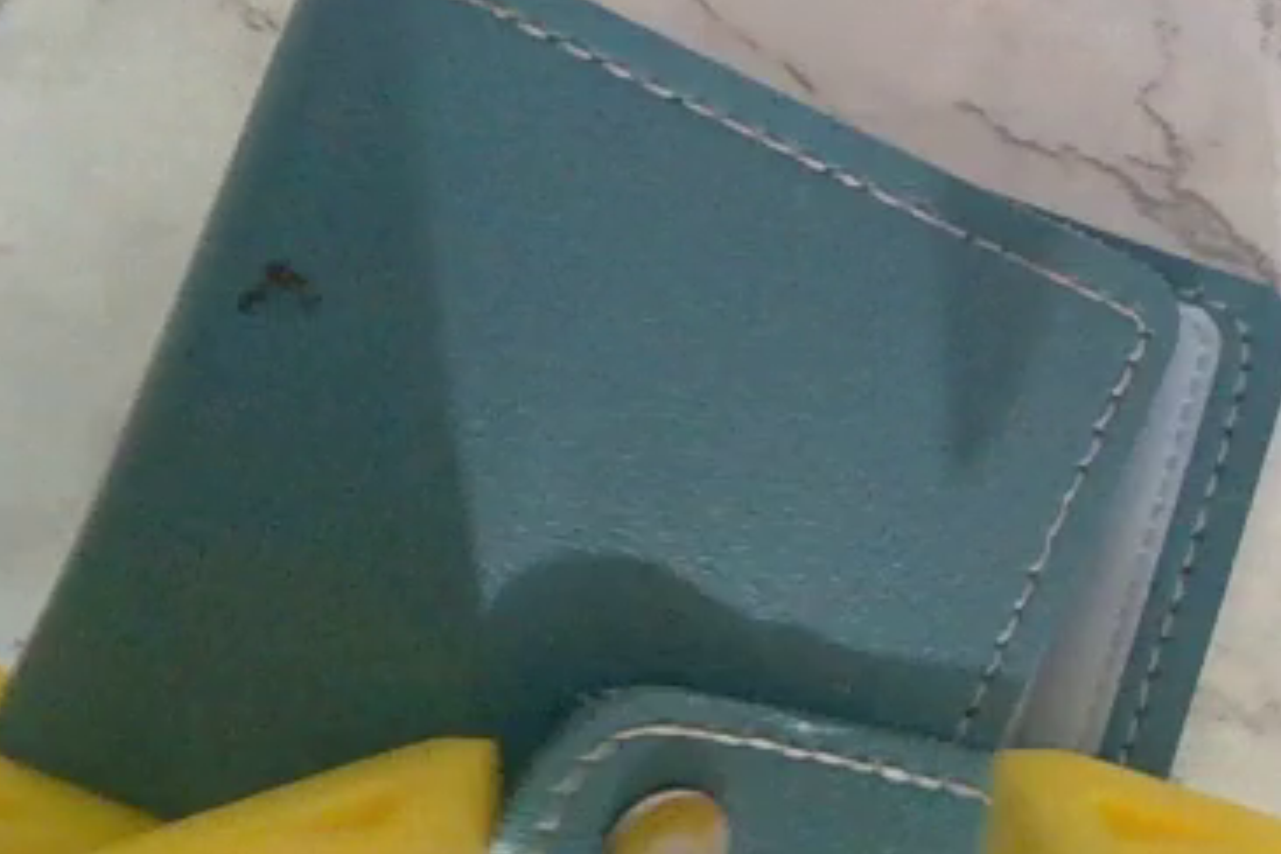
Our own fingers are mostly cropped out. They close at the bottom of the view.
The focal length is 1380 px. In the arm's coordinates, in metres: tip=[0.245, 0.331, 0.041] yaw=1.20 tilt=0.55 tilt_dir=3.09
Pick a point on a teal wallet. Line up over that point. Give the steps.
Teal wallet: at (642, 383)
Going straight down, the gripper lands at: (750, 816)
Offset right in the image ≈ -0.006 m
Offset up in the image ≈ 0.029 m
Image right, in the arm's axes = (cos(yaw), sin(yaw)) = (cos(1.20), sin(1.20)) = (0.362, 0.932)
Image up, in the arm's axes = (-sin(yaw), cos(yaw)) = (-0.932, 0.362)
Move = offset right × image right + offset up × image up = -0.006 × (0.362, 0.932) + 0.029 × (-0.932, 0.362) = (-0.029, 0.005) m
New position = tip + move = (0.245, 0.331) + (-0.029, 0.005) = (0.216, 0.336) m
Length of the move = √((-0.029)² + 0.005²) = 0.029 m
Lined up already (within 0.02 m)? 0.029 ≥ 0.02, so no
